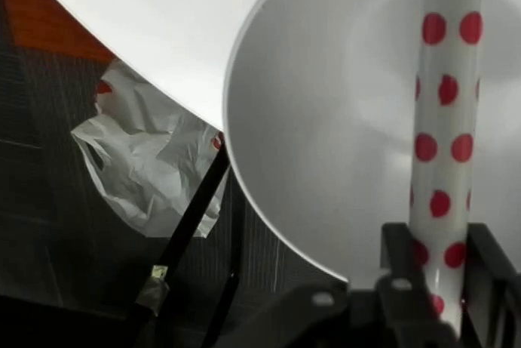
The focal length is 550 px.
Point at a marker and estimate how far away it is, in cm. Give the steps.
Pixel: (443, 121)
Opposite edges: (413, 150), (474, 155)
Size in the image = sqrt((474 - 413)**2 + (155 - 150)**2) = 61 px
Actual size ~ 1.7 cm
Distance = focal length * actual size / size in the image = 550 * 1.7 / 61 = 15.3 cm
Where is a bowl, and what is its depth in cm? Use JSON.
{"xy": [298, 114], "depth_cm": 25.1}
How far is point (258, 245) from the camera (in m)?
1.432
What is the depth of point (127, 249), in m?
1.532
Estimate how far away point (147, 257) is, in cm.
153.9
